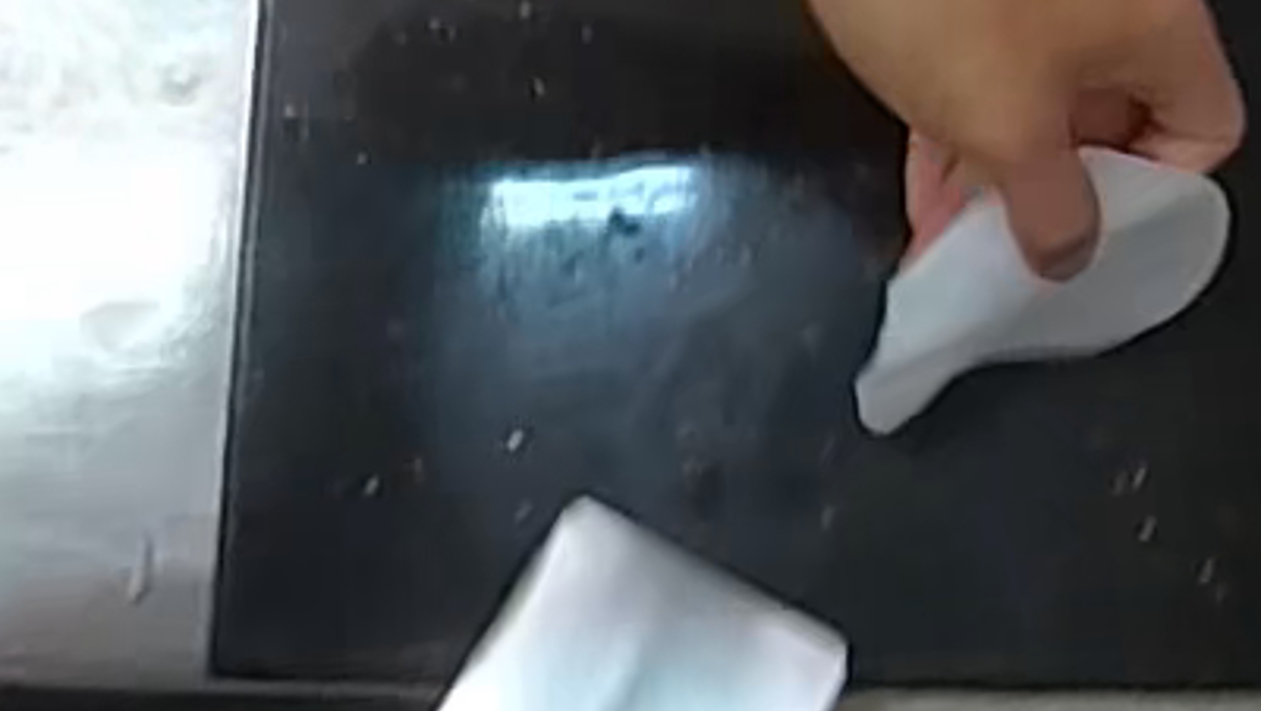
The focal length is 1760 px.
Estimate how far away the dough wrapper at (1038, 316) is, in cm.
44.2
